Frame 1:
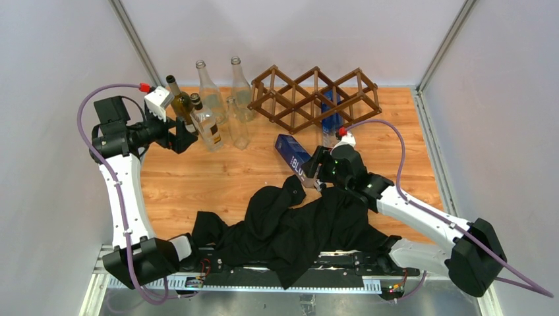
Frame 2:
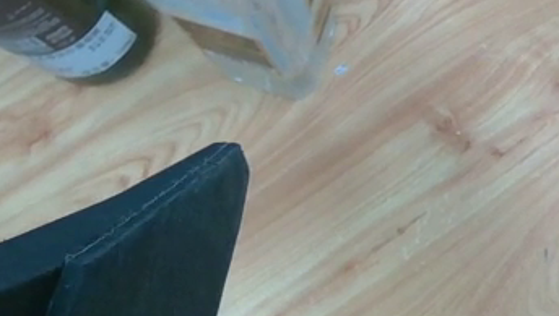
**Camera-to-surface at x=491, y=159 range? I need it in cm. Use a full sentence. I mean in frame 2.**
The distance between the lens and the surface at x=491, y=159 is 42.3 cm.

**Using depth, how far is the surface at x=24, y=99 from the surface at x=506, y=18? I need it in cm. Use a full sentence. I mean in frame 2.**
A string stretched from the surface at x=24, y=99 to the surface at x=506, y=18 would measure 30.7 cm.

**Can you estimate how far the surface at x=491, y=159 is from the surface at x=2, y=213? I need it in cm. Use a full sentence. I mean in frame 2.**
The segment joining the surface at x=2, y=213 and the surface at x=491, y=159 has a length of 29.6 cm.

